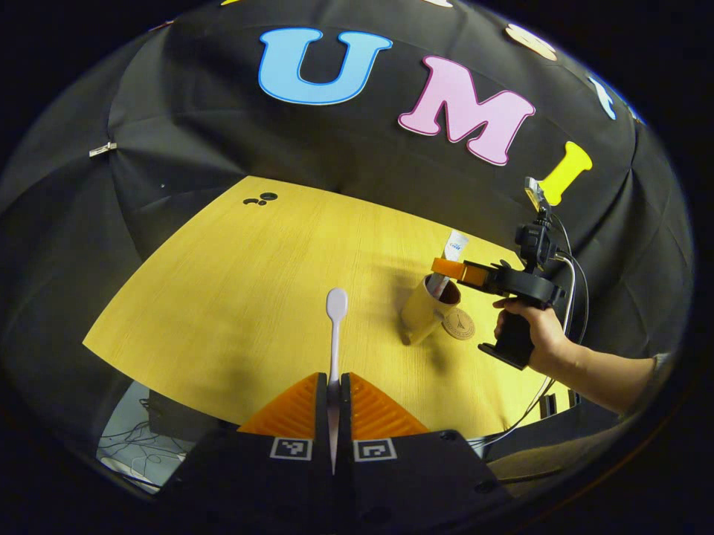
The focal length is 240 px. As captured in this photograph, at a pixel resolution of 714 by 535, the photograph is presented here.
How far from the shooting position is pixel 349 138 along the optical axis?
0.568m

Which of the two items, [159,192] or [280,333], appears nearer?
[280,333]

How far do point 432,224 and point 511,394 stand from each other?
25.14 inches

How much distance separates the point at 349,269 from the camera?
0.507 metres

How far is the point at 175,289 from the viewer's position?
13.55 inches

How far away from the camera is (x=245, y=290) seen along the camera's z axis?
394mm

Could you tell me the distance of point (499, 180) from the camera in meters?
0.593

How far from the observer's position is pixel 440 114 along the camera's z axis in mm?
469

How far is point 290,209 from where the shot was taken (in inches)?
24.56

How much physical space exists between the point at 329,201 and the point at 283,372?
574mm

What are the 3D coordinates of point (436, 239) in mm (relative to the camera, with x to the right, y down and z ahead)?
(250, -99, 709)

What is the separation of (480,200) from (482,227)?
0.124 m

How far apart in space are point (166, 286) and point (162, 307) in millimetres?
54

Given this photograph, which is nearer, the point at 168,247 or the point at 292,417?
the point at 292,417

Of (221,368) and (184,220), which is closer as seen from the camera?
(221,368)

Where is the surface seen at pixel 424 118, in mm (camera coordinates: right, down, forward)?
(184, -437, 486)

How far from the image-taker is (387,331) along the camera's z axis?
41.2 centimetres
